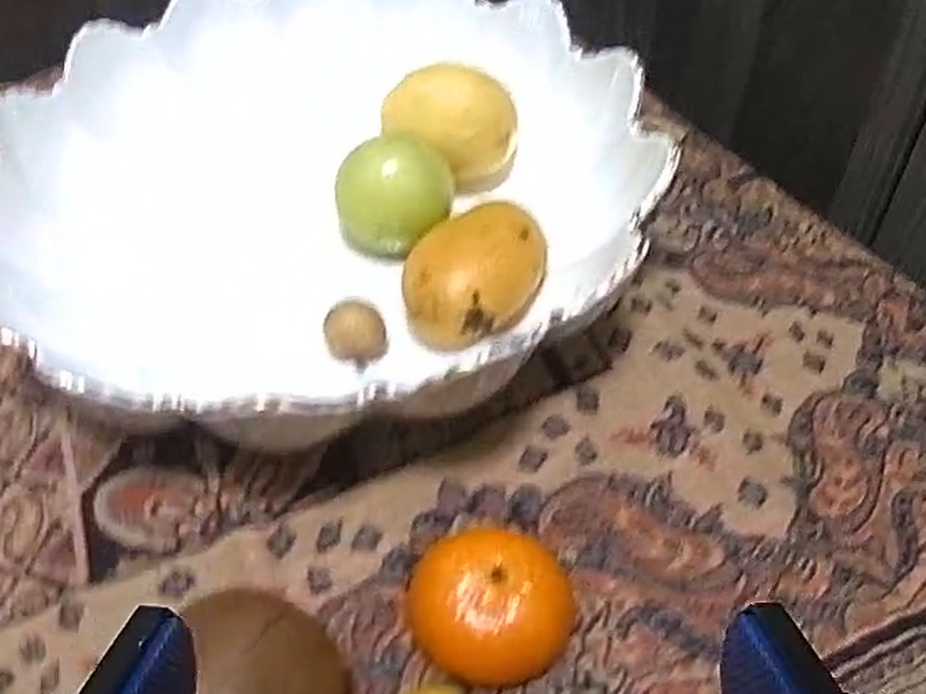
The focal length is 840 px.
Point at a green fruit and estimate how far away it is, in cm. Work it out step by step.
Location: (394, 184)
Endpoints: (343, 232), (436, 152)
Apparent size = sqrt((436 - 343)**2 + (232 - 152)**2) = 123 px
Real size ~ 4.9 cm
Distance = focal length * real size / apparent size = 840 * 4.9 / 123 = 33.5 cm
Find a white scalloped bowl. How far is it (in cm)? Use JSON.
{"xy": [145, 233], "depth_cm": 35.0}
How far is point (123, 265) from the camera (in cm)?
33.5
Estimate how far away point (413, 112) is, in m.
0.34
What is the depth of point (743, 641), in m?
0.11
